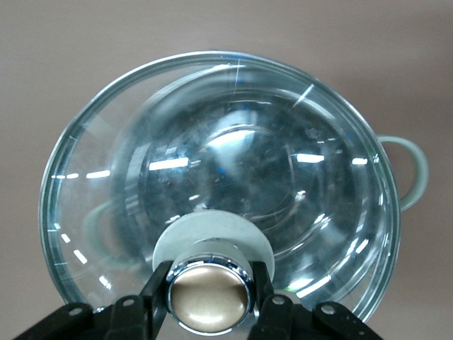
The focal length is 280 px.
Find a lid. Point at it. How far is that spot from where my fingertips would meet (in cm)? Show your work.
Where the fingertips would meet: at (211, 276), depth ≈ 16.4 cm
Lid: at (239, 134), depth ≈ 18.9 cm
Ahead = object depth - fingertip depth = 18.9 - 16.4 = 2.5 cm
Right of the fingertips ≈ 1.8 cm
Down from the fingertips ≈ -8.9 cm
Straight-line distance = sqrt(ahead^2 + right^2 + down^2) = sqrt(2.5^2 + 1.8^2 + (-8.9)^2) = 9.4 cm
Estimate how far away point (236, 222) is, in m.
0.149
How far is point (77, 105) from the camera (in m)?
0.353
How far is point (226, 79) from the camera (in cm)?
16.5
